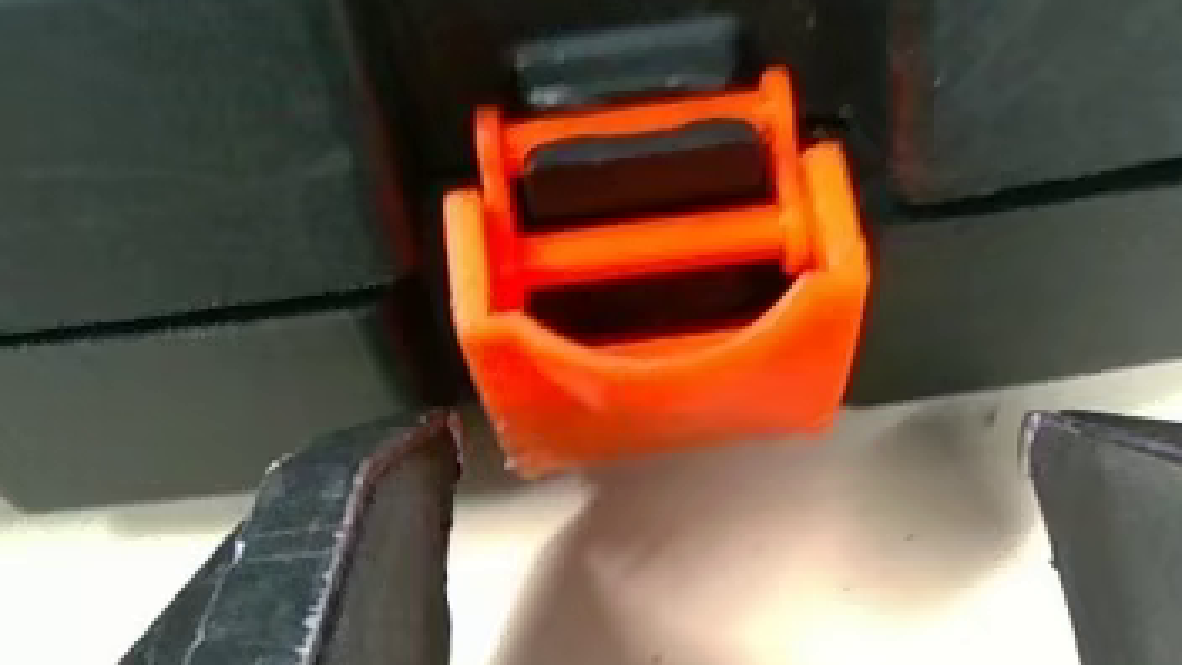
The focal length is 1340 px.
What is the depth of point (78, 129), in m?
0.086
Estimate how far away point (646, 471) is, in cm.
13.1
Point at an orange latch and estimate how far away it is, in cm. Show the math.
Location: (639, 317)
Edges: (451, 299), (859, 241)
Span in the image = √((859 - 451)² + (299 - 241)²) = 412 px
Actual span ≈ 2.8 cm
Depth = focal length · actual span / span in the image = 1340 · 2.8 / 412 = 9.1 cm
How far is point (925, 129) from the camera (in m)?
0.088
